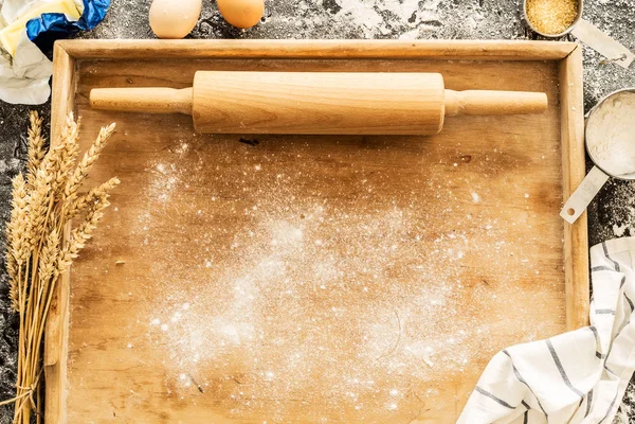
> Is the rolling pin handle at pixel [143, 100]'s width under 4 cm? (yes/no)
yes
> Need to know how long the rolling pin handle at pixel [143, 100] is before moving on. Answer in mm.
92 mm
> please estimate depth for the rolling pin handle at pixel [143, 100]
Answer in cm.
76.1 cm
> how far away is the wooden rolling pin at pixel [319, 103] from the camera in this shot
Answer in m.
0.749 m
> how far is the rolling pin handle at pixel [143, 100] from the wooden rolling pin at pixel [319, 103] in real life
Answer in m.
0.160 m
